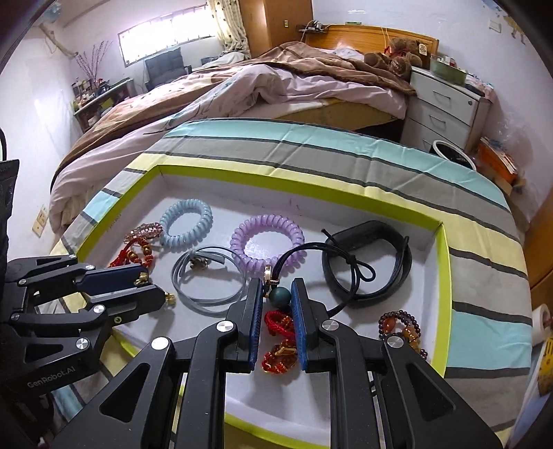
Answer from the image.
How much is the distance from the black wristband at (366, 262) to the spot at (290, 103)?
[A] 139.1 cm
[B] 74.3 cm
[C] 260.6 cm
B
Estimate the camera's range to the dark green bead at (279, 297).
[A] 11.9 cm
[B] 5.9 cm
A
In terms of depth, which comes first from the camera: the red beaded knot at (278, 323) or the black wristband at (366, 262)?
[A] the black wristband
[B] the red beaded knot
B
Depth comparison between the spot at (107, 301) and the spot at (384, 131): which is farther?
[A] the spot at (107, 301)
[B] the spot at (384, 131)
B
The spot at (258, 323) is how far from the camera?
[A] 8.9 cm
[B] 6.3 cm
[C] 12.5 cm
A
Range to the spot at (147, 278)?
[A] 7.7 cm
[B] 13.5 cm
B
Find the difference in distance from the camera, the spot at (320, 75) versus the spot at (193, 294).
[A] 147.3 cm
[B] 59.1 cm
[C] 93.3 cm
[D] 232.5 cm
B
